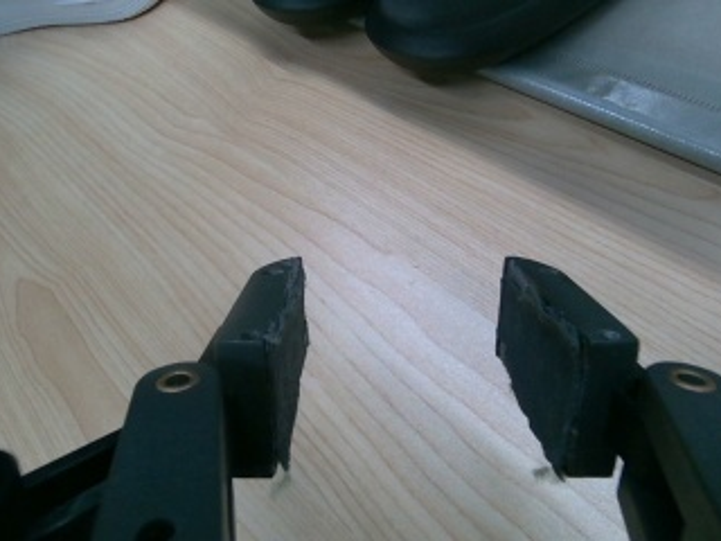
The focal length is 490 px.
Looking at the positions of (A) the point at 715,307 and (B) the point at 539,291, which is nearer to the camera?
(B) the point at 539,291

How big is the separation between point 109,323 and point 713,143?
0.267 m

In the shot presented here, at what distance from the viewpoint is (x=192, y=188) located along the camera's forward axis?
0.256m

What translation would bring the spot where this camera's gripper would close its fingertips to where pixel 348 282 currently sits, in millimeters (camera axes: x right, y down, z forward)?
(-15, -1, 92)

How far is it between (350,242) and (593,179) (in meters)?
0.105

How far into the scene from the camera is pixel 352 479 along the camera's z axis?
0.541 feet

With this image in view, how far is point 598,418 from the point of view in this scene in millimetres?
73

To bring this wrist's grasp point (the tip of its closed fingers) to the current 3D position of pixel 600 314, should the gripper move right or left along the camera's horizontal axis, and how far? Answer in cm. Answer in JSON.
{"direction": "right", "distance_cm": 2.8}

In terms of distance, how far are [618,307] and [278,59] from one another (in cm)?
23.4

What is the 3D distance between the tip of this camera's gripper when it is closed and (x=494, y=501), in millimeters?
83

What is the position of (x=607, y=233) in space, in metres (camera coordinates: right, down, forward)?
(0.095, -0.014, 0.187)

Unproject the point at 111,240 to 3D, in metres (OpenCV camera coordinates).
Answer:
(-0.128, -0.016, 0.252)

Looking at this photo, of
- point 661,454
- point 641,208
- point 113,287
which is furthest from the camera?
point 113,287

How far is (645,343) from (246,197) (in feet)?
0.599

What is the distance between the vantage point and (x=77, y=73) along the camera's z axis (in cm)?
34.5

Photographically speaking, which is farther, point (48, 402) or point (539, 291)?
point (48, 402)

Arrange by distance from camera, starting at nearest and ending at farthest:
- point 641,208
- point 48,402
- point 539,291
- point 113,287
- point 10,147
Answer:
point 539,291, point 641,208, point 48,402, point 113,287, point 10,147

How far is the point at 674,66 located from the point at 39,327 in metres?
0.317

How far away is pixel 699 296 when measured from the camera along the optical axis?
0.167 meters

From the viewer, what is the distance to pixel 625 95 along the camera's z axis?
0.213 meters

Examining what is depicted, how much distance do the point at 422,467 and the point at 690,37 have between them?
0.225m

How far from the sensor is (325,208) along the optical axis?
22.7cm

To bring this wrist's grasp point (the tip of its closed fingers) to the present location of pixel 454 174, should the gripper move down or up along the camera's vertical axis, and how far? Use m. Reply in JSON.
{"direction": "up", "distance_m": 0.049}

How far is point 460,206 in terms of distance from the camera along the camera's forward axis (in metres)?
0.210

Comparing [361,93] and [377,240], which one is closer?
[377,240]

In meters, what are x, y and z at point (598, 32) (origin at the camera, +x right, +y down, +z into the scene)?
(0.117, -0.117, 0.238)

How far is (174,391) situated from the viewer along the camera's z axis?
0.220 feet
